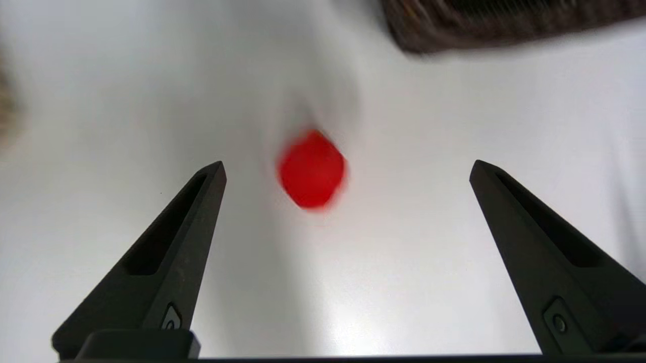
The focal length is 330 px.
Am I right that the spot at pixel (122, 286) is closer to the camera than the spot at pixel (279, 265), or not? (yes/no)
Yes.
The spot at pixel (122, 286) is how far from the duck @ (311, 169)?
5.3 inches.
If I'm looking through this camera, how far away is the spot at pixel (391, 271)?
9.3 inches.
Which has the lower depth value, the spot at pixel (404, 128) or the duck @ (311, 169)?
The duck @ (311, 169).
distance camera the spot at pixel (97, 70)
8.4 inches.
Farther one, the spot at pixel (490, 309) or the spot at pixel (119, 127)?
The spot at pixel (490, 309).
